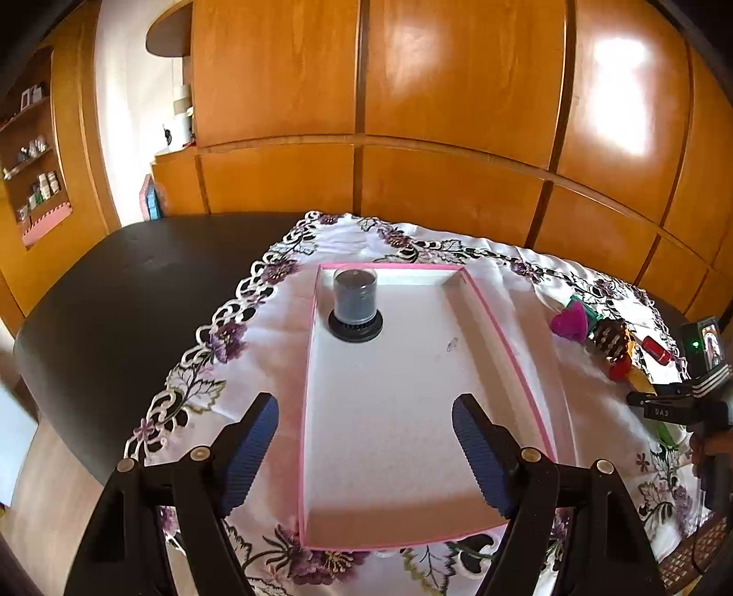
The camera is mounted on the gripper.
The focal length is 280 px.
Check which of the spot at pixel (246, 131) and the spot at pixel (543, 130) is farther from the camera. the spot at pixel (246, 131)
please estimate depth for the dark capped jar seen at (355, 305)
[cm] about 26.4 cm
Depth of the spot at pixel (311, 226) minus depth of the spot at pixel (328, 317)? [cm] about 18.2 cm
Pick the farther one: the spot at pixel (276, 492) or the spot at pixel (512, 320). the spot at pixel (512, 320)
How far off is the spot at pixel (513, 468) from whoever took this picture? [cm] about 6.5 cm
Can you estimate how far the spot at pixel (513, 468) is from the dark capped jar seen at (355, 305)? [cm] about 21.3 cm
